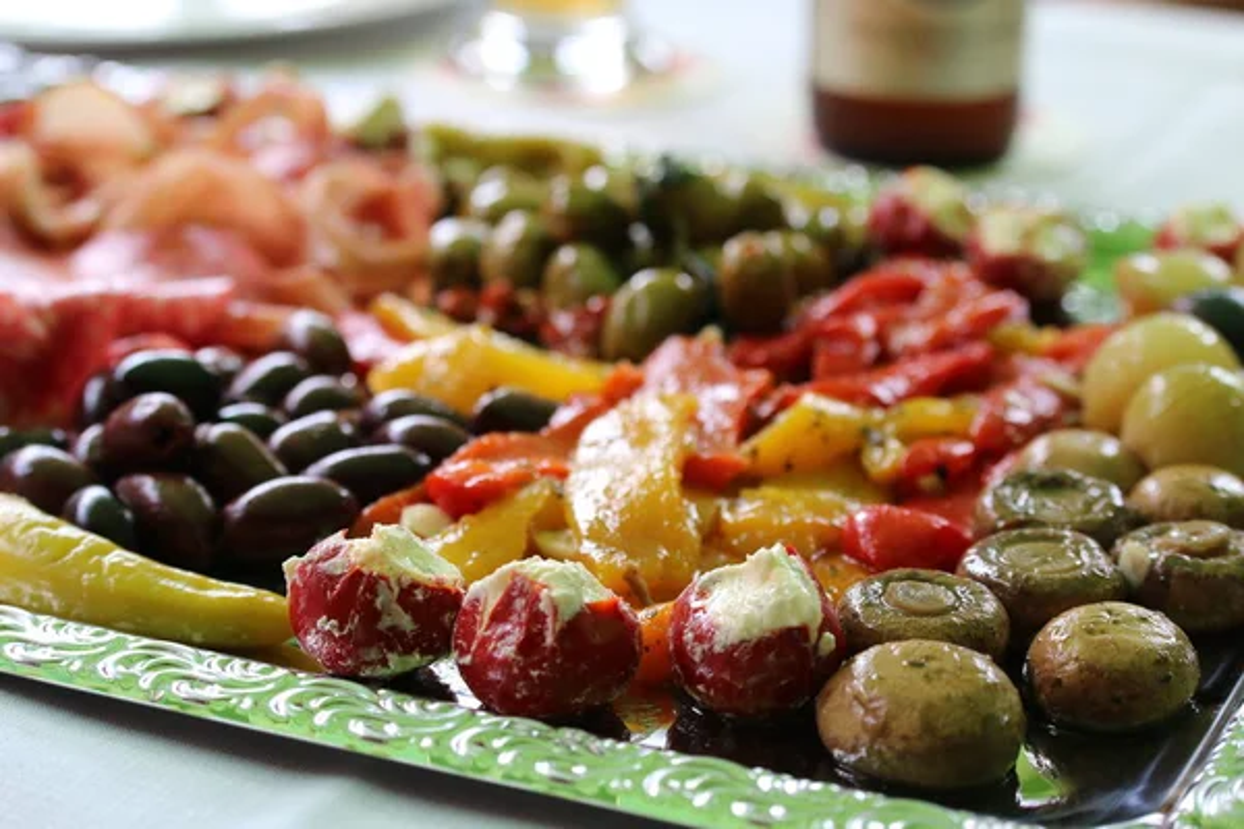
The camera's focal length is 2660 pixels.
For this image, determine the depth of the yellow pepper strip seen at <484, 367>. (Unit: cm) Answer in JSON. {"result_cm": 63.6}
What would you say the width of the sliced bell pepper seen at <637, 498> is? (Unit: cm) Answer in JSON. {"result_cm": 2.5}
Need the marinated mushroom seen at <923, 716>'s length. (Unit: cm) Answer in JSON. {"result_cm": 3.7}
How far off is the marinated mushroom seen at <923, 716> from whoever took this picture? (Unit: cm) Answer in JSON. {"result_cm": 47.5}
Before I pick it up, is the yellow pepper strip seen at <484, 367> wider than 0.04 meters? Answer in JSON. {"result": false}
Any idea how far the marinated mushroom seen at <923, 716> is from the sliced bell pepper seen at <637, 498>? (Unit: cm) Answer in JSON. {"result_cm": 10.2}
